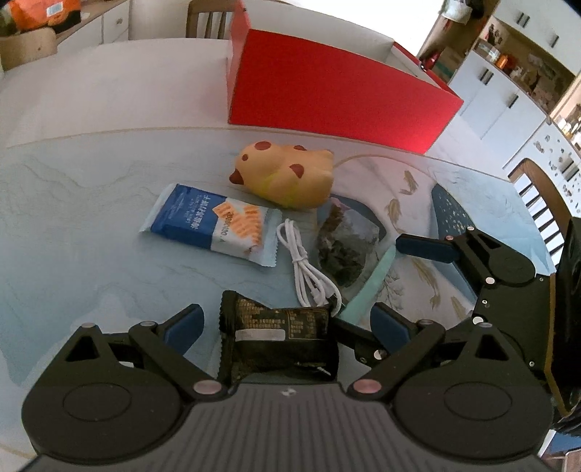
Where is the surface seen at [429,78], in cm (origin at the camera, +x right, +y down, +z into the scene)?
(20.7, -23.8, 30.4)

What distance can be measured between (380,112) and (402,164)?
0.253ft

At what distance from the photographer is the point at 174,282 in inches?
6.48

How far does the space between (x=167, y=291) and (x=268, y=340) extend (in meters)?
0.079

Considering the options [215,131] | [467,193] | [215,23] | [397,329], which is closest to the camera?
[397,329]

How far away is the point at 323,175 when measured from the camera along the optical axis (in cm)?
18.7

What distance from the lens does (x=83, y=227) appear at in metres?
0.162

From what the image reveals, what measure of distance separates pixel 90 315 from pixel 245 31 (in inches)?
10.19

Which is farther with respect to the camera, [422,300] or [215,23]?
[215,23]

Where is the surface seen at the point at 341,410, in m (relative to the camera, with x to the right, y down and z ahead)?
(0.012, 0.037, 0.051)

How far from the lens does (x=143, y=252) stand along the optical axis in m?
0.168

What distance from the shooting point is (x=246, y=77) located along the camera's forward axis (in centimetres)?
21.4

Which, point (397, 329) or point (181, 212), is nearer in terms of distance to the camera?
point (397, 329)

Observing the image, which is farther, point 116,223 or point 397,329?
point 116,223

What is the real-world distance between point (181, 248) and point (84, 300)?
3.09 inches

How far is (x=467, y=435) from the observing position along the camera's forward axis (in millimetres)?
35

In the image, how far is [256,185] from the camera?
193mm

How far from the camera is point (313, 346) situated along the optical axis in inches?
5.02

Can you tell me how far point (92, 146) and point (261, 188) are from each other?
178 millimetres

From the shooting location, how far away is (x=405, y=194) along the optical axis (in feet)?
0.923

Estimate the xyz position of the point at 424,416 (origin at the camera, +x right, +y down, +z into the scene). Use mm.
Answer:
(29, 38, 44)

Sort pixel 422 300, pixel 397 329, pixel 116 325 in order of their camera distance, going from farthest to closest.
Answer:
pixel 422 300 → pixel 116 325 → pixel 397 329

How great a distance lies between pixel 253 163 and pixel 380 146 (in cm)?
20.7
